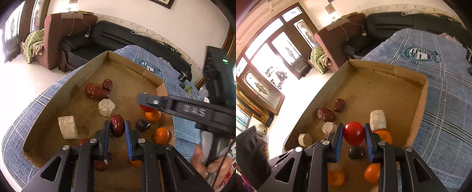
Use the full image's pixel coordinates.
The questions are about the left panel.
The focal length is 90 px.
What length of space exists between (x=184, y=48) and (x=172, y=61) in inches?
17.29

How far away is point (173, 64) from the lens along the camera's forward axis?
1.124m

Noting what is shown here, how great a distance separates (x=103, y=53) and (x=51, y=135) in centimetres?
21.8

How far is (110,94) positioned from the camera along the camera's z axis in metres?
0.185

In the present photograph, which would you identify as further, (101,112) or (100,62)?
(100,62)

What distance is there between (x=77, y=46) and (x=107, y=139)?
1.298m

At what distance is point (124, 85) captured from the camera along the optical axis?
22.0 centimetres

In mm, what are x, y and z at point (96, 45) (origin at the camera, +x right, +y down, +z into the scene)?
(-334, -864, 1233)

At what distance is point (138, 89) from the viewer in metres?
0.235

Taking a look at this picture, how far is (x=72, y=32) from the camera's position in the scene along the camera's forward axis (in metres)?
0.968

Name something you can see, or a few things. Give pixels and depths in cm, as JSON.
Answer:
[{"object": "cardboard box", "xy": [77, 77], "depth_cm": 14.4}, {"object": "date", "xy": [117, 125], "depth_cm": 10.8}]

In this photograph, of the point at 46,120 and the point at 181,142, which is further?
the point at 181,142

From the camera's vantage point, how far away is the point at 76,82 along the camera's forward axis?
148 mm

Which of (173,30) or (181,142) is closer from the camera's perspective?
(181,142)

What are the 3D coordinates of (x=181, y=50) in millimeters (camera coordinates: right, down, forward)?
(1083, -835, 1090)

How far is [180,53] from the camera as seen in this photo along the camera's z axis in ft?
3.595

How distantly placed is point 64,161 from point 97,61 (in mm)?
213

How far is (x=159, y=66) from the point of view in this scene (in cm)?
49.4
